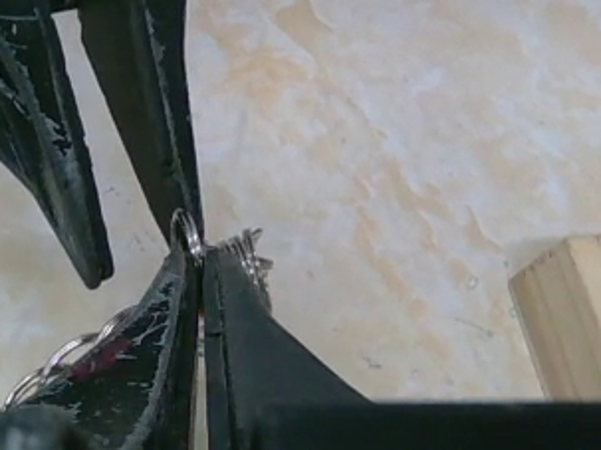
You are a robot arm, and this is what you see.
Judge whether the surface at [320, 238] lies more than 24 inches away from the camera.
no
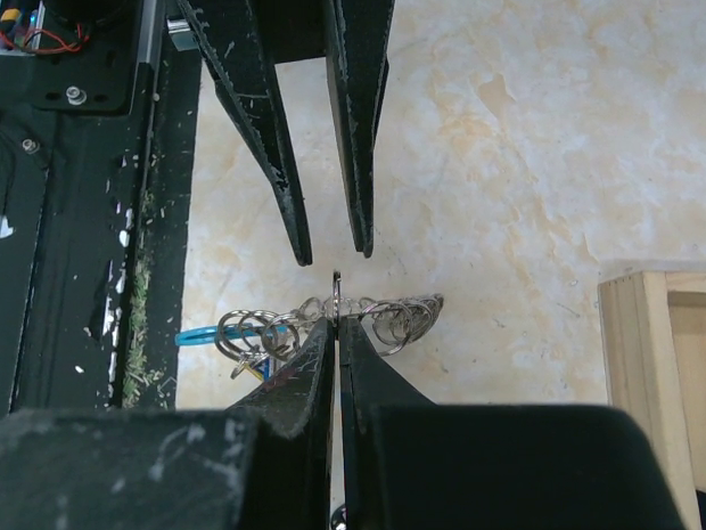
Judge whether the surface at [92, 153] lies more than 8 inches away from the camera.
yes
